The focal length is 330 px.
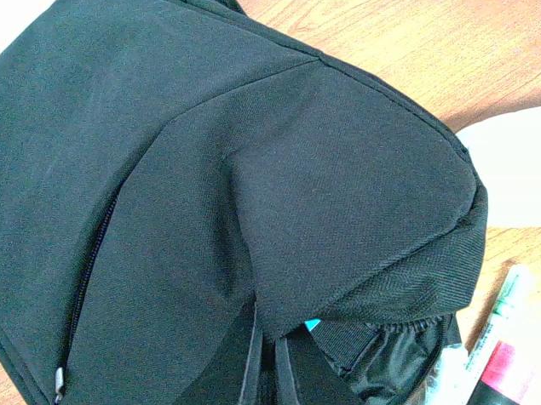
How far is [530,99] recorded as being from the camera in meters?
0.29

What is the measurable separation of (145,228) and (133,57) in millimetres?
149

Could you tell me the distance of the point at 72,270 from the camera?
246 mm

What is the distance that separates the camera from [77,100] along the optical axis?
28.1 cm

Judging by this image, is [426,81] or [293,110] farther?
[426,81]

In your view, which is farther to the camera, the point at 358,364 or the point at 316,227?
the point at 358,364

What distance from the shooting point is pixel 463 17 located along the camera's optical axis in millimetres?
315

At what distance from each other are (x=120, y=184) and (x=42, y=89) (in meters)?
0.13

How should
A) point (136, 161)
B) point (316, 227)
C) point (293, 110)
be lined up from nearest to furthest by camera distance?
point (316, 227) < point (293, 110) < point (136, 161)

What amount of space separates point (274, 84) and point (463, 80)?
19.2 centimetres

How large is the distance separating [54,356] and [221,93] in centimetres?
22.8

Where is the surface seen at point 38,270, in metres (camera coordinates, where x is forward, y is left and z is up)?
(0.257, 0.182, -0.053)

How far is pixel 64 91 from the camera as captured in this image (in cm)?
28.5

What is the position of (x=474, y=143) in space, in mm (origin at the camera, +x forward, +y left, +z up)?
(277, -170, 49)

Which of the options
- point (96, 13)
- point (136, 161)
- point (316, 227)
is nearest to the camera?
point (316, 227)

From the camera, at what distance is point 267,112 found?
215 millimetres

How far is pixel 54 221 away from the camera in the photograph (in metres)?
0.26

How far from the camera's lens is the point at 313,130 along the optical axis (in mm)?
182

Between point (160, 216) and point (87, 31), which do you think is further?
point (87, 31)

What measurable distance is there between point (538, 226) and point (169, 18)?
1.133 ft

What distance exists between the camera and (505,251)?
0.26 meters

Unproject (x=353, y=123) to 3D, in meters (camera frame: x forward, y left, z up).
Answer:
(0.174, -0.043, 0.041)

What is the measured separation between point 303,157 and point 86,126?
0.20 m
